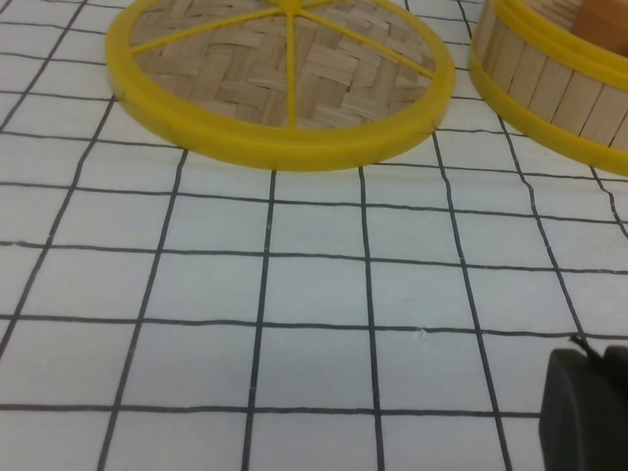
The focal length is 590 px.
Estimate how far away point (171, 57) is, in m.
0.337
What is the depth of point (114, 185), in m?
0.298
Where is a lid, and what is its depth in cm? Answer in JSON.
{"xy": [281, 72], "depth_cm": 33.5}
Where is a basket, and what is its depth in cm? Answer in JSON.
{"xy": [621, 99], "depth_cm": 33.4}
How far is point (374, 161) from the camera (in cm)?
33.7
